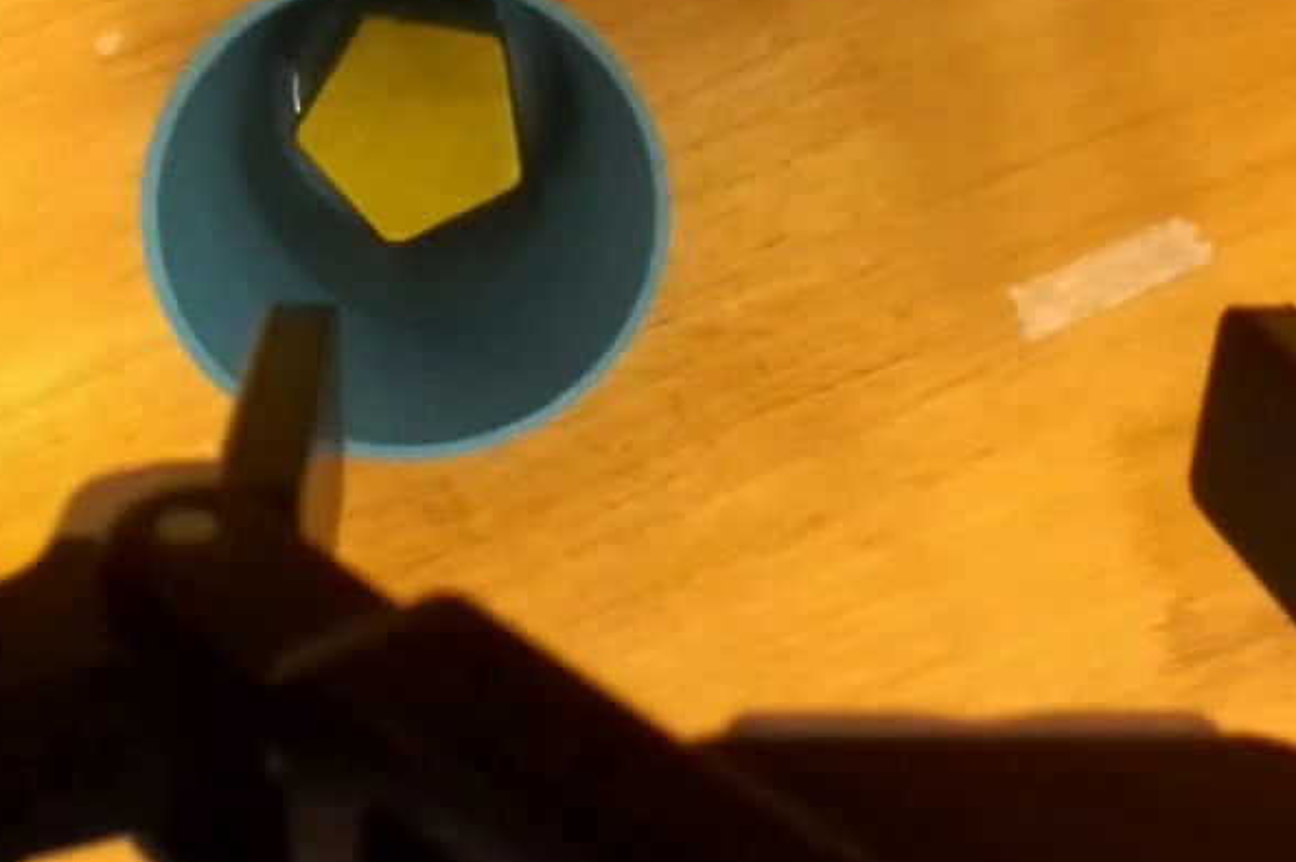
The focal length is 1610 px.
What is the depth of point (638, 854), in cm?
7.6
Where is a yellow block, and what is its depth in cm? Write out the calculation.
Location: (408, 127)
Edge pixels: (339, 194), (503, 45)
Apparent size = sqrt((503 - 339)**2 + (194 - 45)**2) = 222 px
Physical size ~ 4.4 cm
Depth = focal length * physical size / apparent size = 1610 * 4.4 / 222 = 31.9 cm
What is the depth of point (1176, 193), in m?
0.326
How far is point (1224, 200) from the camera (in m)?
0.326
